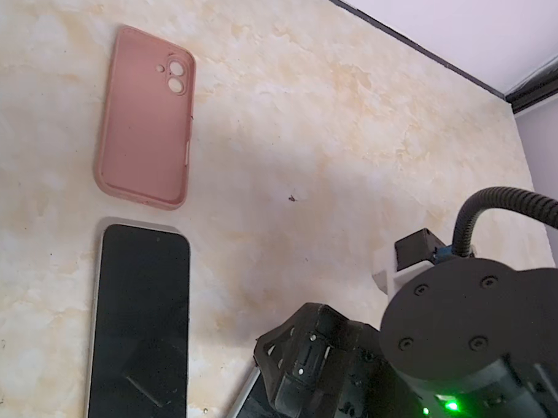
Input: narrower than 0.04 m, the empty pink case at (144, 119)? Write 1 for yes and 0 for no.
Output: 0
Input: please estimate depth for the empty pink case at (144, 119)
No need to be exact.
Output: 35 cm
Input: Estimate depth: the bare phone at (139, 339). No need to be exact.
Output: 29 cm
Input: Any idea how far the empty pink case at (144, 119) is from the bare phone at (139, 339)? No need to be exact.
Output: 17 cm
